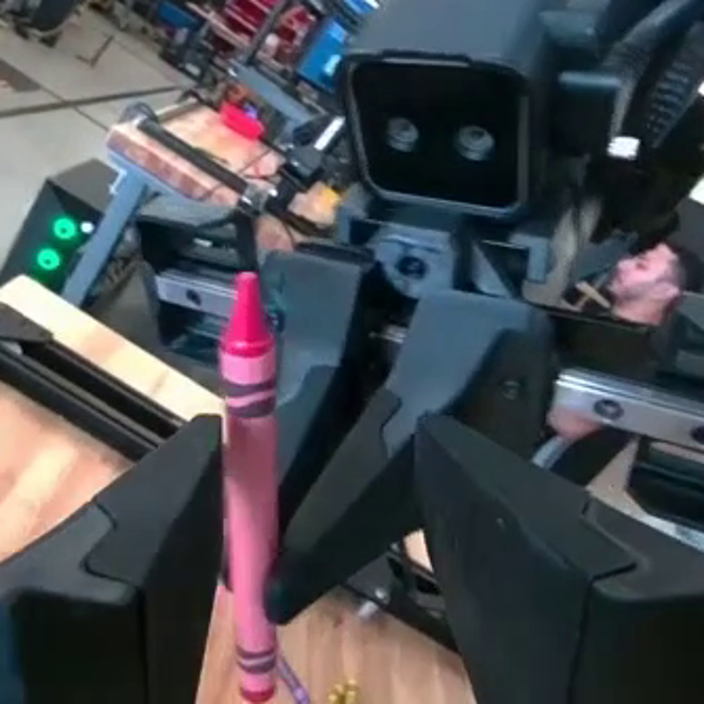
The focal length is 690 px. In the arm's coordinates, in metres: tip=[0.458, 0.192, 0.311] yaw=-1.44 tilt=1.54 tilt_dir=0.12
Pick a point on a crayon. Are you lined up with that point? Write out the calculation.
Crayon: at (247, 355)
Where the gripper would land if it went straight down: (266, 531)
Error right in the picture ≈ -0.019 m
Error up in the picture ≈ 0.001 m
Picture right, in the arm's axes = (cos(yaw), sin(yaw)) = (cos(-1.44), sin(-1.44)) = (0.130, -0.991)
Picture up, in the arm's axes = (-sin(yaw), cos(yaw)) = (0.991, 0.130)
Move = error right * picture right + error up * picture up = -0.019 * (0.130, -0.991) + 0.001 * (0.991, 0.130) = (-0.001, 0.019) m
Goal = tip + move = (0.458, 0.192) + (-0.001, 0.019) = (0.457, 0.211) m
Distance to move = sqrt((-0.001)^2 + 0.019^2) = 0.019 m
Lined up (within 0.02 m)? 0.019 < 0.02, so yes
